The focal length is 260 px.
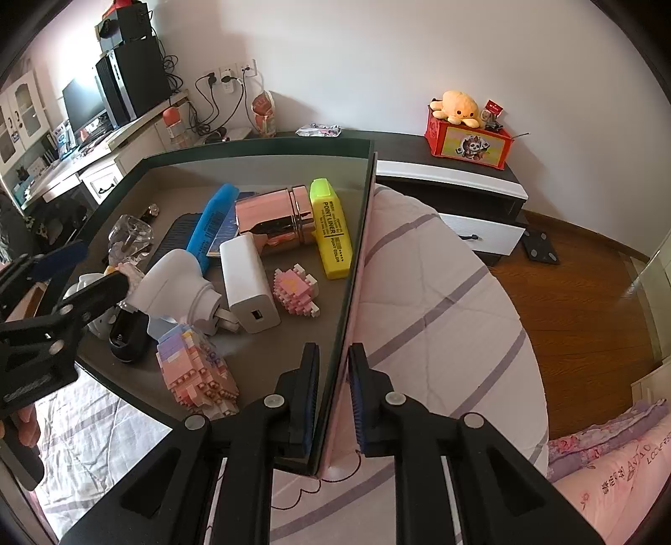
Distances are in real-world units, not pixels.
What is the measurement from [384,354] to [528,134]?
4.459 feet

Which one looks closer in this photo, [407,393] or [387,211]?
[407,393]

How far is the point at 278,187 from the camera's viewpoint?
0.808 ft

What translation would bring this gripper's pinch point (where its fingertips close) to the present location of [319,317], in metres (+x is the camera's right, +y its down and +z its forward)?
(-0.008, -0.017, 0.036)

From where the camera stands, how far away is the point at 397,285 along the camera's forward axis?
176 mm

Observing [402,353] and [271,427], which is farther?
[402,353]

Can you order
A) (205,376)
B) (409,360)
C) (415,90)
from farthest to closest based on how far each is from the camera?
(415,90) → (409,360) → (205,376)

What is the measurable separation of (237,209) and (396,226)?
0.126 m

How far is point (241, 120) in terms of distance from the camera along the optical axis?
38.69 inches

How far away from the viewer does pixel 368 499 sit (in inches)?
4.08

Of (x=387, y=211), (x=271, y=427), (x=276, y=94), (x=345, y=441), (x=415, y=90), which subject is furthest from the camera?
(x=276, y=94)

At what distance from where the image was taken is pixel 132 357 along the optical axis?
0.469ft

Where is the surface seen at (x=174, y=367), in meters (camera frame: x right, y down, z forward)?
(-0.072, 0.037, 0.100)

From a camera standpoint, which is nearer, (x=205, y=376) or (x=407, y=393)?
(x=205, y=376)

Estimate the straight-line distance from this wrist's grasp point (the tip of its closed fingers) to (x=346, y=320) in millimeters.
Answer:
28

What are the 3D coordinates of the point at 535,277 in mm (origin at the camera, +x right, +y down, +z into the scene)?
(1034, -49, 999)

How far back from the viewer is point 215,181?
0.829ft

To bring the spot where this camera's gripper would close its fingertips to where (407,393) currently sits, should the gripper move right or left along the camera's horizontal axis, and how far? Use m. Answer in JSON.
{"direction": "right", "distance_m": 0.043}

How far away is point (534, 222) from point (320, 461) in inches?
67.47

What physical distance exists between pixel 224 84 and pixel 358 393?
1.276m

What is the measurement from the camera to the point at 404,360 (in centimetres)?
14.8

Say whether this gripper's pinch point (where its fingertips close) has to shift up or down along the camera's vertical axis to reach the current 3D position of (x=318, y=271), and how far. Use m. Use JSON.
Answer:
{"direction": "up", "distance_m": 0.047}

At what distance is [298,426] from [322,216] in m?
0.162

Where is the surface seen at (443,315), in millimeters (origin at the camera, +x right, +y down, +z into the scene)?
(76, 19, 161)

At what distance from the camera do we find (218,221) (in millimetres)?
201

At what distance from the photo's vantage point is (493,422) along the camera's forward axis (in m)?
0.118

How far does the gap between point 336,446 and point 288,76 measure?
120.4 centimetres
